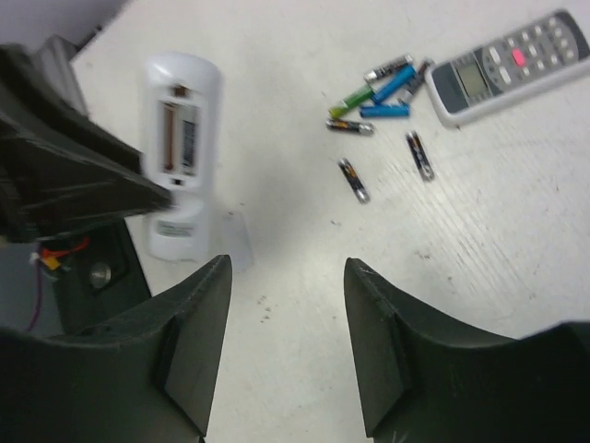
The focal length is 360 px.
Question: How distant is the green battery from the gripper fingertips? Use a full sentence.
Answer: From the fingertips, the distance to the green battery comes to 23.1 cm.

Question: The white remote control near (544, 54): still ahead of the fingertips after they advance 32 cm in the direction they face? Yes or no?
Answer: No

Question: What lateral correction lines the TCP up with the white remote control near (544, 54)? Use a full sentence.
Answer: In the left-right direction, the white remote control near (544, 54) is displaced from the claw by 19.0 cm to the right.

